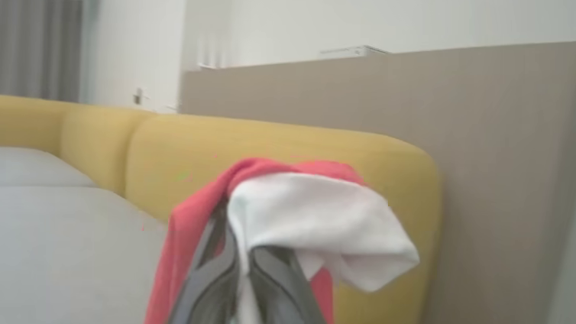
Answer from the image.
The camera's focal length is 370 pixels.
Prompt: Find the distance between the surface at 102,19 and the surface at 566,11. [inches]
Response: Straight-line distance, the surface at 102,19 to the surface at 566,11: 110.8 inches.

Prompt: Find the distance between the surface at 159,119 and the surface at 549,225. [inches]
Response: Straight-line distance, the surface at 159,119 to the surface at 549,225: 47.6 inches.

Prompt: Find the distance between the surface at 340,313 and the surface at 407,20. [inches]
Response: Straight-line distance, the surface at 340,313 to the surface at 407,20: 38.4 inches.

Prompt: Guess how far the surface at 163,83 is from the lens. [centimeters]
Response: In camera coordinates, the surface at 163,83 has a depth of 190.3 centimeters.

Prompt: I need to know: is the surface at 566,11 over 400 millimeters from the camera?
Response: Yes

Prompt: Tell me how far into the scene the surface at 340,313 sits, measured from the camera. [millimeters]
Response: The distance from the camera to the surface at 340,313 is 690 millimeters.

